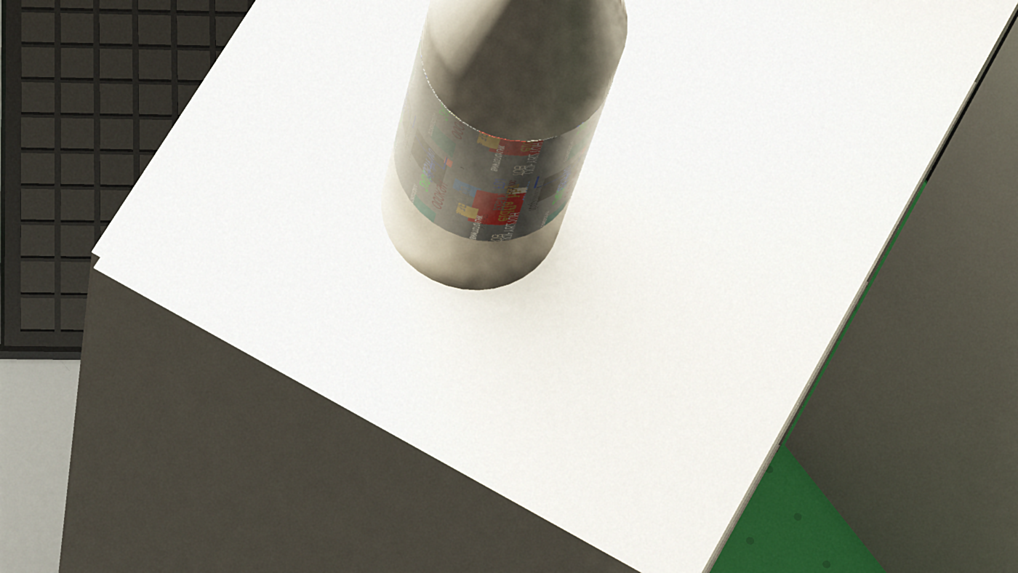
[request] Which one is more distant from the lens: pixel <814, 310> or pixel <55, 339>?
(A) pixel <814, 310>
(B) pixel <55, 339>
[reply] (B) pixel <55, 339>
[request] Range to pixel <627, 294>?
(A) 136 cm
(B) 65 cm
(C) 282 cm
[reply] (A) 136 cm
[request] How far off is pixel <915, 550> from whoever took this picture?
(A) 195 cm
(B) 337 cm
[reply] (A) 195 cm
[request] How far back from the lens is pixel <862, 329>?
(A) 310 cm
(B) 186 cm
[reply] (B) 186 cm
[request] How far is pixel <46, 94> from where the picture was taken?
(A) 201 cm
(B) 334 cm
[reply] (A) 201 cm
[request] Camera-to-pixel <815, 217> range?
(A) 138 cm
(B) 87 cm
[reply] (A) 138 cm
